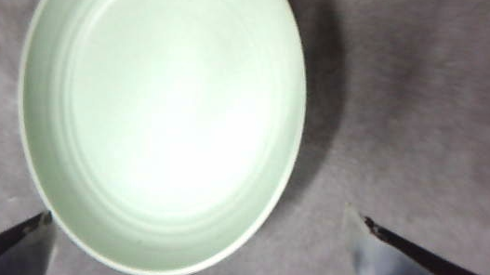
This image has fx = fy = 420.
Relative to the end effector, the plate at 164,91 falls on the left.
Along the tool axis, the plate at 164,91 sits beyond the tool tip by 13 cm.
In end-effector coordinates, the vertical delta from the gripper's pointing axis to the plate at 164,91 is 1 cm up.
